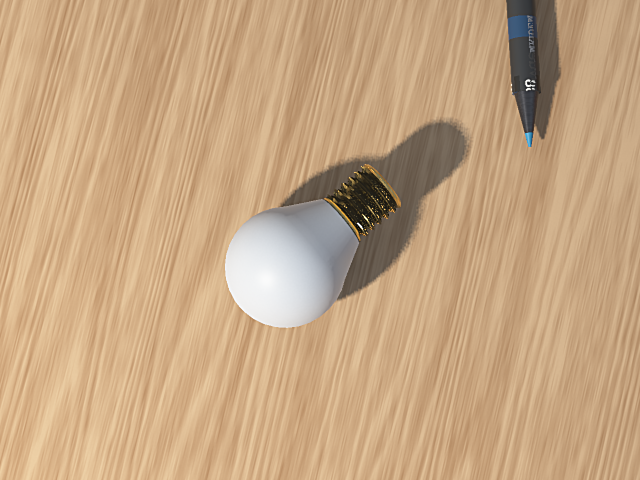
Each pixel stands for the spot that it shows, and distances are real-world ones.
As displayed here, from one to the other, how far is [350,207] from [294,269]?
43 mm

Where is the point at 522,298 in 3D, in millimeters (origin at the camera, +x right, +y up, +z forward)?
(92, -27, 1274)

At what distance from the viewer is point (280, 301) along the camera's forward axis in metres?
1.22

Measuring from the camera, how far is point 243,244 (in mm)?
1228

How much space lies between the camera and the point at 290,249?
121.9 centimetres

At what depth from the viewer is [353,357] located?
1.27 meters

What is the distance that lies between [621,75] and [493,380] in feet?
0.51

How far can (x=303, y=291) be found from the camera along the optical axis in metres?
1.22

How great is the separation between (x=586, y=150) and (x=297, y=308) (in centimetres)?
16.2

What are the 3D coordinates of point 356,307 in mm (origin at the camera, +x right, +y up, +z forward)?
(17, -31, 1270)

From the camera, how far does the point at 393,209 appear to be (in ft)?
4.09

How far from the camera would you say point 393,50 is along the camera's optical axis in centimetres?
129.0

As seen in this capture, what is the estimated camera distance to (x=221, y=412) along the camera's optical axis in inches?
49.61

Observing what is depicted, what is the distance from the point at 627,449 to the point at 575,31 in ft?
0.64

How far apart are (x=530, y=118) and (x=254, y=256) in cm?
15.0

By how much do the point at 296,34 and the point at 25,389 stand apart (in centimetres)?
20.5

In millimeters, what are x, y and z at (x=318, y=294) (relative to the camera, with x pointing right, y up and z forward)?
(-1, -24, 1225)

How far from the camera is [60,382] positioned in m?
1.26
